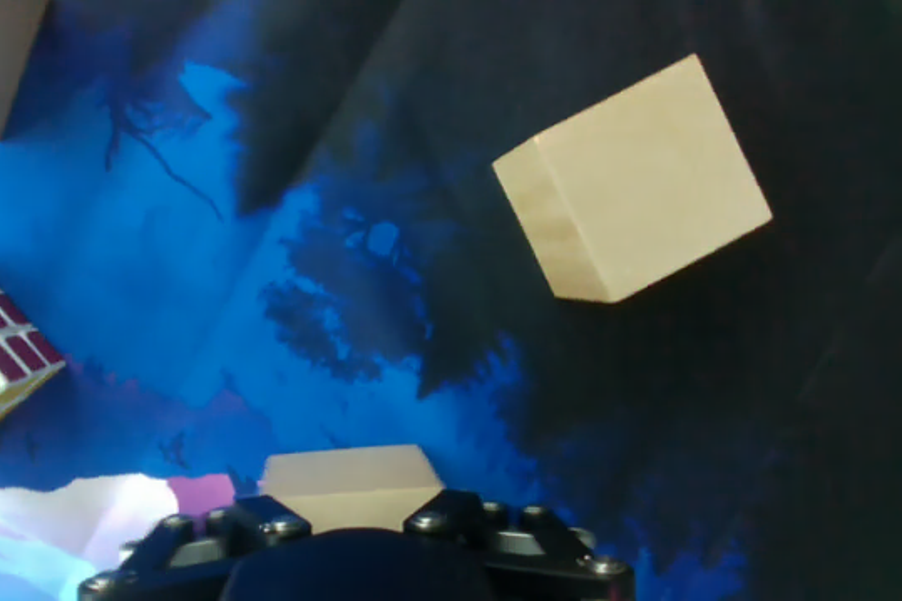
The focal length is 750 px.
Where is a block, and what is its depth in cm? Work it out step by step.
Position in the image: (631, 190)
Edges: (528, 241), (735, 138)
Size in the image = √((735 - 528)² + (241 - 138)²) = 231 px
Real size ≈ 7.9 cm
Depth = focal length × real size / size in the image = 750 × 7.9 / 231 = 25.6 cm
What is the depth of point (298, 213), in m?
0.292
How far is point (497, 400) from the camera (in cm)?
29.9
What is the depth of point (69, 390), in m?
0.288
